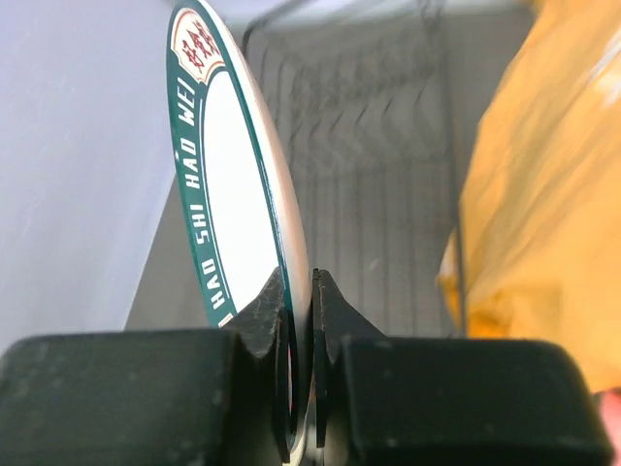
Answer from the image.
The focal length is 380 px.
Depth to the surface at (78,99), please. 0.590 m
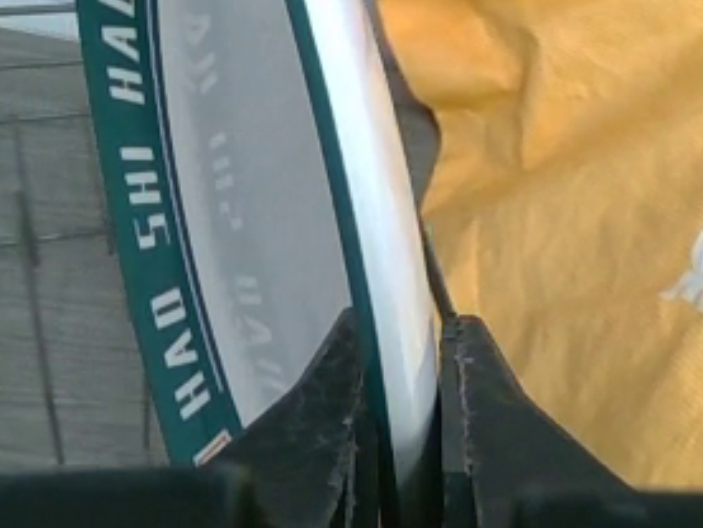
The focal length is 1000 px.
Depth to the surface at (265,354), please. 0.236 m
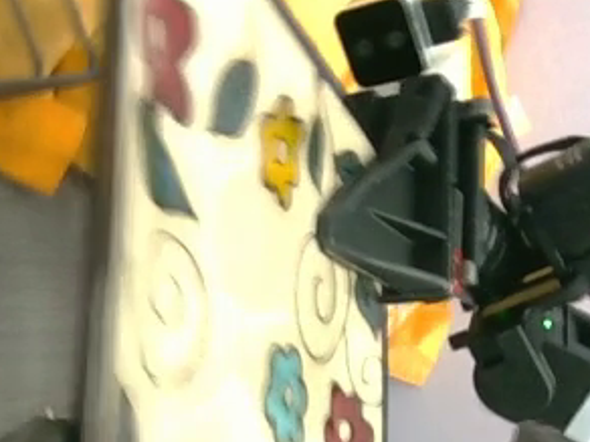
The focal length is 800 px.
Depth to the surface at (481,136), please. 0.377 m
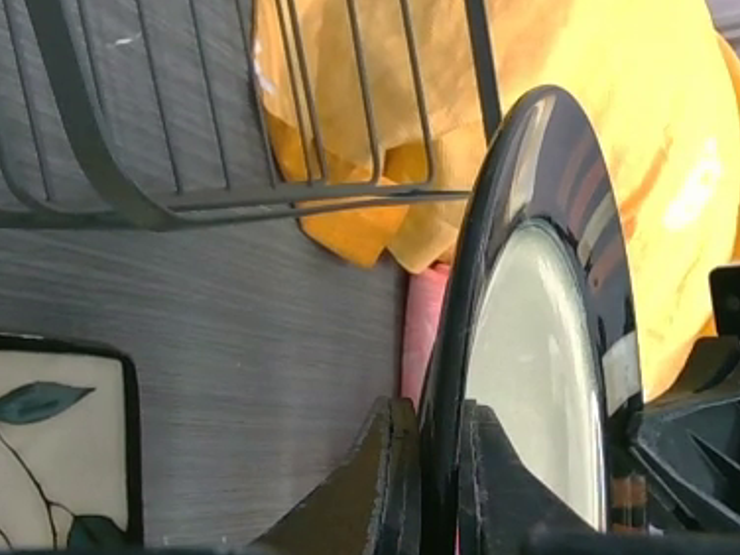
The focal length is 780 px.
Depth to the surface at (91,46), please. 0.310 m
